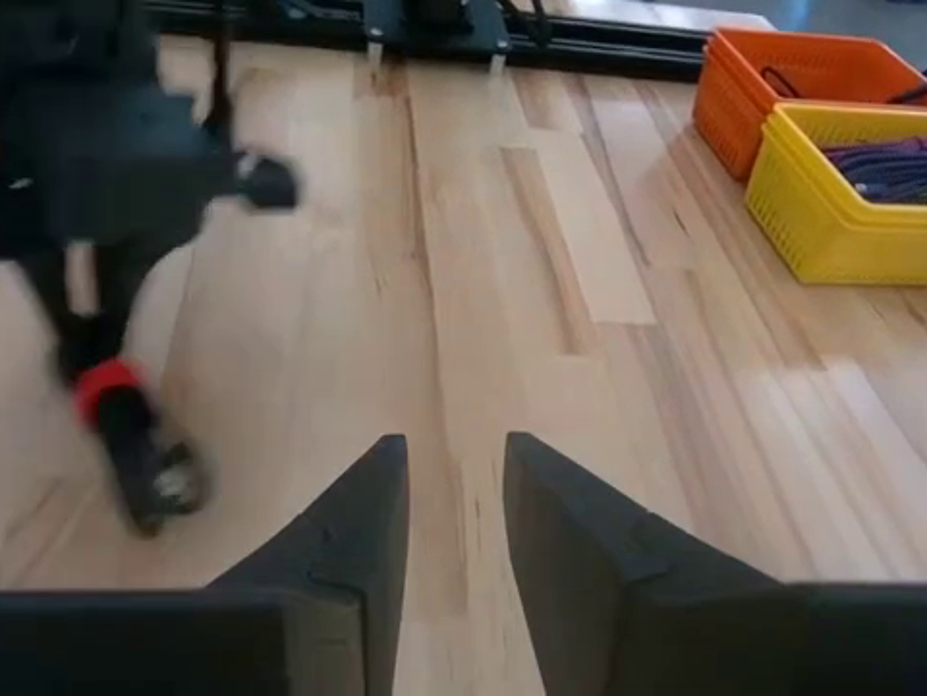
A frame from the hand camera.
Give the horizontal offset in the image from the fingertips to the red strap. 13.2 cm to the left
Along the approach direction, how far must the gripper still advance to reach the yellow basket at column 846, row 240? 27.3 cm
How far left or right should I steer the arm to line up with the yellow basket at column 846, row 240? 25.3 cm to the right
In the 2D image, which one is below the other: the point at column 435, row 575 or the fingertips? the point at column 435, row 575
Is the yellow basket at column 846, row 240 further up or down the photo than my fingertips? up
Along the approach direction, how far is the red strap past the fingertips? 14.2 cm
